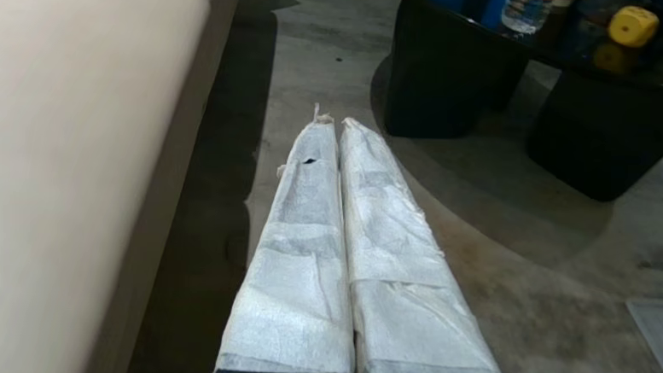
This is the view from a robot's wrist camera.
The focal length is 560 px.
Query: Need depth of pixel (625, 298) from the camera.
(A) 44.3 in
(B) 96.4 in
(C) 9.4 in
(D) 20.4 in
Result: (A)
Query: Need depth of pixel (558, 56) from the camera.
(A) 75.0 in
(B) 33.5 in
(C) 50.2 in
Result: (B)
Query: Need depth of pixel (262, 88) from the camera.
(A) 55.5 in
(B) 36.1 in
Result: (A)
